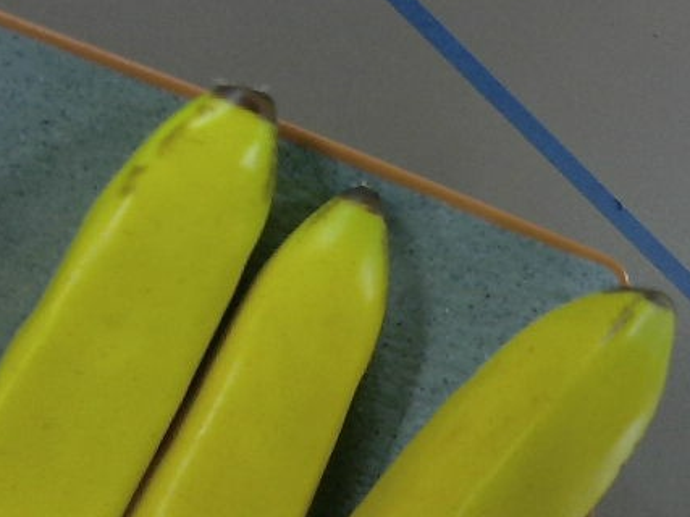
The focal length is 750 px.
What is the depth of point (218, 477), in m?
0.154
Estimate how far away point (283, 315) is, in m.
0.167
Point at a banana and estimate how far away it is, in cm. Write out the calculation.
Location: (28, 496)
Endpoints: (15, 337), (172, 417)
Size in the image = sqrt((172 - 15)**2 + (417 - 337)**2) = 176 px
Physical size ~ 3.5 cm
Depth = focal length * physical size / size in the image = 750 * 3.5 / 176 = 14.9 cm
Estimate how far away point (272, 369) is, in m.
0.163
